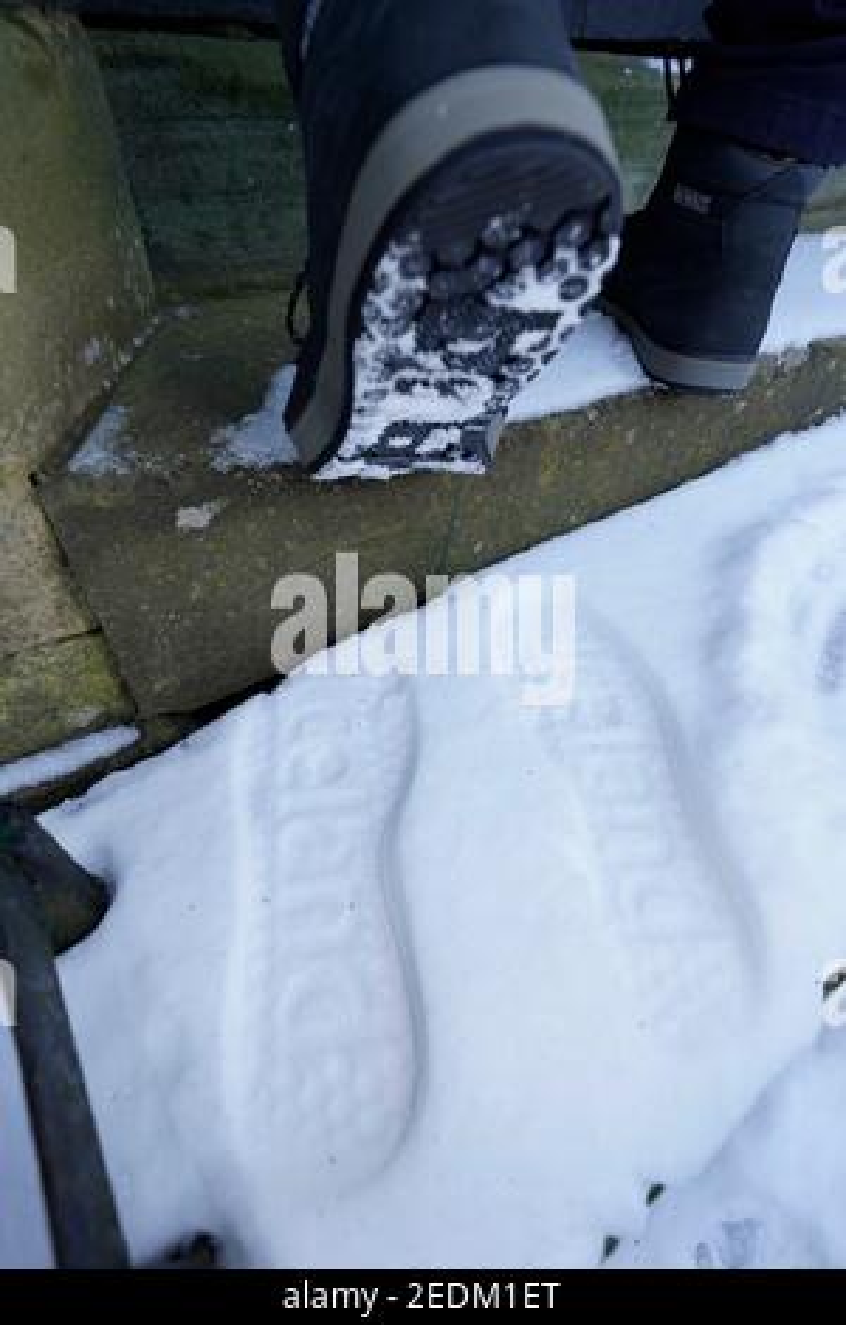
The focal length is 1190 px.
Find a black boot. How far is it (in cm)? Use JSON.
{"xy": [709, 260], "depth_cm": 72.9}
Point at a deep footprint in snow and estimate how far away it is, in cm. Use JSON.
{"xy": [320, 934], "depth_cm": 63.2}
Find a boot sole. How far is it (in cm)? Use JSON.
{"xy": [461, 272], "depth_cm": 49.1}
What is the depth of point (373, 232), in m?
0.478
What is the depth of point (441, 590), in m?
0.804
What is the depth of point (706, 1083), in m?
0.593
